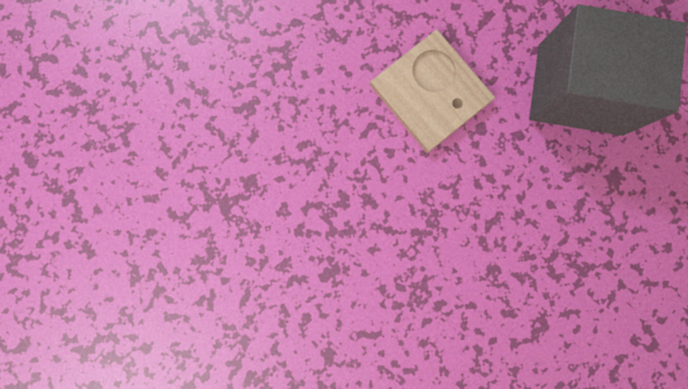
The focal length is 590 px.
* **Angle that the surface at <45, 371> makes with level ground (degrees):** 0 degrees
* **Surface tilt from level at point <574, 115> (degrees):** 90 degrees
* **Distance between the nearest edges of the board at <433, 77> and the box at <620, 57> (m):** 0.03 m
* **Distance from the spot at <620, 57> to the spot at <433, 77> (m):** 0.14 m
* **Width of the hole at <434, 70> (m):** 0.04 m
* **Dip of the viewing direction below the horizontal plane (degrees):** 83 degrees
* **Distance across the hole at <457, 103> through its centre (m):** 0.01 m
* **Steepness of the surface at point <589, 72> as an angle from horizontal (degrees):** 0 degrees
